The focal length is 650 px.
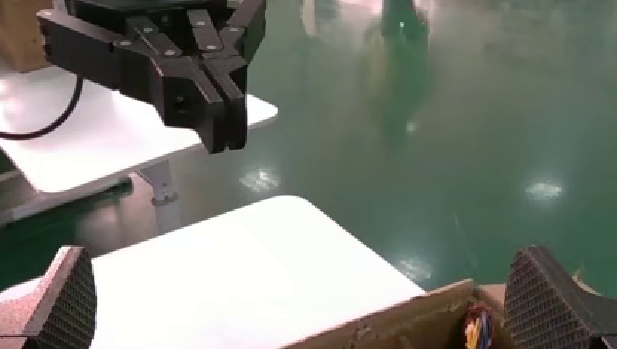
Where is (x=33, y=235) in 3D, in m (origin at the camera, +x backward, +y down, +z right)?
(-2.138, 0.207, -0.942)

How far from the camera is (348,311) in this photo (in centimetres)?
94.1

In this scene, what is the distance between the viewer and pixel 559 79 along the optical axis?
309.4 cm

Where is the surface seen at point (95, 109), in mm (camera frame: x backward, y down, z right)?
(-1583, -161, -527)

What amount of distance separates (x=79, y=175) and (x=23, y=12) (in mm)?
725

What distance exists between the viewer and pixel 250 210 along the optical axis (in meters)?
1.18

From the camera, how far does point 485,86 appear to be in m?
3.06

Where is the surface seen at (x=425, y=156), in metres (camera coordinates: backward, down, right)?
(-2.518, -0.063, 0.437)

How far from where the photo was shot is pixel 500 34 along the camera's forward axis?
3648 millimetres

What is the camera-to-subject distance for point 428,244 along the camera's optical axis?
6.713 ft

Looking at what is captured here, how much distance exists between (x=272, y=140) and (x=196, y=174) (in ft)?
1.25

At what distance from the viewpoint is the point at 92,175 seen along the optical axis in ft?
4.21

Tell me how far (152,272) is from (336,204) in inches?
51.08

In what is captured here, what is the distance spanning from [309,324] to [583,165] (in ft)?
5.97

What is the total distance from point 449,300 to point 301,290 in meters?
0.46

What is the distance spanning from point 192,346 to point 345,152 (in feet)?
5.81

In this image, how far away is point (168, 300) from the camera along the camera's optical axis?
948 mm

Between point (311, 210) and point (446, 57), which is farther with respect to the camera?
point (446, 57)

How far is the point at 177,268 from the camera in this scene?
3.342 feet
